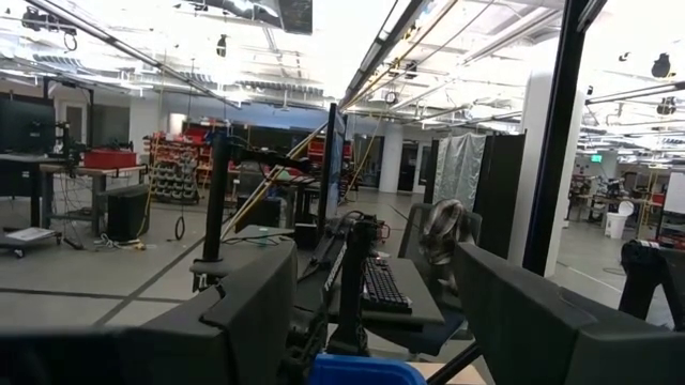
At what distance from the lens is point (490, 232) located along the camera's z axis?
3395mm

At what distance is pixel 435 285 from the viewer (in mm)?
1889

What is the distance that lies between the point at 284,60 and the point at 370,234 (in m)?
4.73

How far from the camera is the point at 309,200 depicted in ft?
12.11

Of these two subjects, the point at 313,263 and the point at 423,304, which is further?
the point at 423,304

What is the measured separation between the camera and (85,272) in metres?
2.82

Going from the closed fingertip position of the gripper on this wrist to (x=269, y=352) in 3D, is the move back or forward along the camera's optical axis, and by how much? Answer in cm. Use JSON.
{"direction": "back", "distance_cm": 3.2}

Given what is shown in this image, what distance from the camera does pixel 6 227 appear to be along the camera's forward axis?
3.23 metres

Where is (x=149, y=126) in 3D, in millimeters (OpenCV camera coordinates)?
(-2743, -966, 4810)

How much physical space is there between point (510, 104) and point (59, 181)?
5.61m

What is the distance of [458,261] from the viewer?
0.334 ft

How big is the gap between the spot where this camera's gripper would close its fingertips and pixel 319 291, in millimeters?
381

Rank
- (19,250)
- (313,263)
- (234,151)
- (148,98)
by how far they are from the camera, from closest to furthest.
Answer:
(313,263) → (234,151) → (19,250) → (148,98)

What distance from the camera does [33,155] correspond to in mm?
3123

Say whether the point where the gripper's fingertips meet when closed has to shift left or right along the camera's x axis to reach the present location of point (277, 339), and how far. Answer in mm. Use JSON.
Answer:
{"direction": "left", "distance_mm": 27}

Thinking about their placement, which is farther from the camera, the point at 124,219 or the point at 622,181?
the point at 622,181

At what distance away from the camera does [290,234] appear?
137.3cm

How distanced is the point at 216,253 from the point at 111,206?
10.405 ft

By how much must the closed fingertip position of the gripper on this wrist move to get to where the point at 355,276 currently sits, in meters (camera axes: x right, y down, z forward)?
(0.010, 0.140, 0.572)

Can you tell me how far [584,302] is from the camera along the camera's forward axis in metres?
0.07

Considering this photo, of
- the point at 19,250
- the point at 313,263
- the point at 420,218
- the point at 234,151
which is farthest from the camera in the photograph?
the point at 19,250

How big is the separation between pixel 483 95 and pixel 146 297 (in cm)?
467.5

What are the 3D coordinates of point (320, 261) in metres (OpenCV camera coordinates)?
(-0.037, 0.097, 0.514)

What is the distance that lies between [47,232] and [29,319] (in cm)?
136.6

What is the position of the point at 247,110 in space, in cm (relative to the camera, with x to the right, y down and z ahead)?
(-143.5, -125.0, 508.0)

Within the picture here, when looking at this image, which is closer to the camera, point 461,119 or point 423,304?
point 423,304

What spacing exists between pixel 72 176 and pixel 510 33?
4.66m
